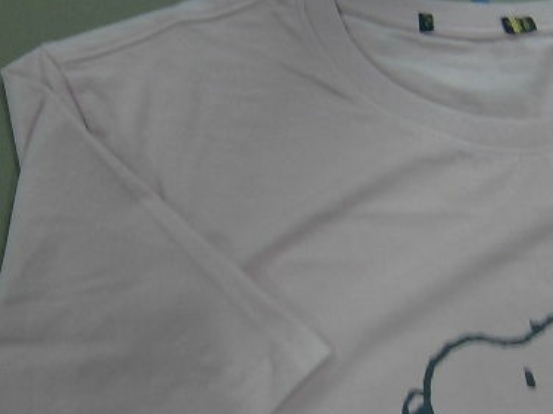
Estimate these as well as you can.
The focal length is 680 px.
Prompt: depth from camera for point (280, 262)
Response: Somewhere near 0.30 m.

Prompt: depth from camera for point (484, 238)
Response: Somewhere near 0.32 m.

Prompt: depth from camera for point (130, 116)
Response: Somewhere near 0.32 m.

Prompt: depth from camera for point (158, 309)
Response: Somewhere near 0.29 m.

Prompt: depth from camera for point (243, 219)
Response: Somewhere near 0.31 m.

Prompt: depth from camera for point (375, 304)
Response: Somewhere near 0.30 m.

